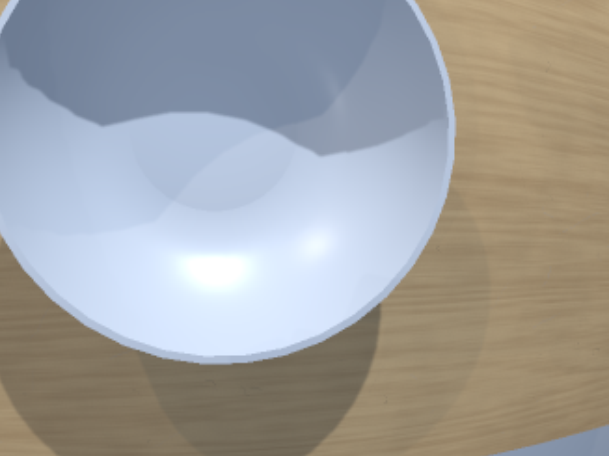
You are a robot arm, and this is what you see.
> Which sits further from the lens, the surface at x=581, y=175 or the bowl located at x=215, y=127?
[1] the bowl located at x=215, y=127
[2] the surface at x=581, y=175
[2]
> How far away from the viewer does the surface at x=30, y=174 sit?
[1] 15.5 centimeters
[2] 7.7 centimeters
[1]
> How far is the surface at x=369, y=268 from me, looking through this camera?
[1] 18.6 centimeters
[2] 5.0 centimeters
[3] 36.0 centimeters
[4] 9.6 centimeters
[1]
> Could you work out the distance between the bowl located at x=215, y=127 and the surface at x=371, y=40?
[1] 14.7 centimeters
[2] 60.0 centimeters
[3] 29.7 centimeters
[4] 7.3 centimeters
[4]
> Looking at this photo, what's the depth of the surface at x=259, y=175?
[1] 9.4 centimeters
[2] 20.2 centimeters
[2]
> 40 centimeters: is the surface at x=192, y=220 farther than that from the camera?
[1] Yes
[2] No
[2]
